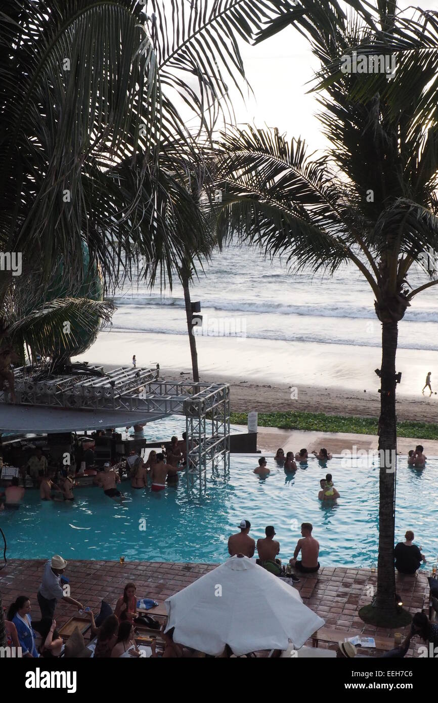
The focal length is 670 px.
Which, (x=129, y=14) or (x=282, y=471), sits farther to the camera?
(x=282, y=471)

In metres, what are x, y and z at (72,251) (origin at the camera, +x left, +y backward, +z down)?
(0.92, -4.22, -0.63)

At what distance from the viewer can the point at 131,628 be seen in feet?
26.6

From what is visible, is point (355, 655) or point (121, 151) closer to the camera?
point (121, 151)

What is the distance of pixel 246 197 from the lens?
374 inches

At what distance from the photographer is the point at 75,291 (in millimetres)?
5383

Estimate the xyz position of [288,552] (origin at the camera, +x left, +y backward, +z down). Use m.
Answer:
(-1.41, -13.71, 4.12)

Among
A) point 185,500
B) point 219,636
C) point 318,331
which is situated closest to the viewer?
point 219,636

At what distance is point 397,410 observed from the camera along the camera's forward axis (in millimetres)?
27641

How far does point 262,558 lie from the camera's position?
460 inches

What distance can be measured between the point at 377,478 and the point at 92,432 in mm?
9073

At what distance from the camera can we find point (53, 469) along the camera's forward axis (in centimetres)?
1772

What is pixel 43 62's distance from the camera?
3.89 metres

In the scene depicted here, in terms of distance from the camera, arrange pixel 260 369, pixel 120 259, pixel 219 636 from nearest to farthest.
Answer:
pixel 120 259 < pixel 219 636 < pixel 260 369

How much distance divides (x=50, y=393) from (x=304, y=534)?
26.9ft

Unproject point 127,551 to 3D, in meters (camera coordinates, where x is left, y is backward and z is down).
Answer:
(1.86, -13.62, 4.07)

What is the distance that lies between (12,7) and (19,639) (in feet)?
21.8

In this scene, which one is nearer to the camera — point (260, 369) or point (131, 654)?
point (131, 654)

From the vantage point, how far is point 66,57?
3723mm

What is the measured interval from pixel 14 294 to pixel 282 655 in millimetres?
5640

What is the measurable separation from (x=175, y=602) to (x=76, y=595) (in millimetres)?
3815

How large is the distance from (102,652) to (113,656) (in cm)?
15

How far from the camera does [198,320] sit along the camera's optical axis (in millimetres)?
22188
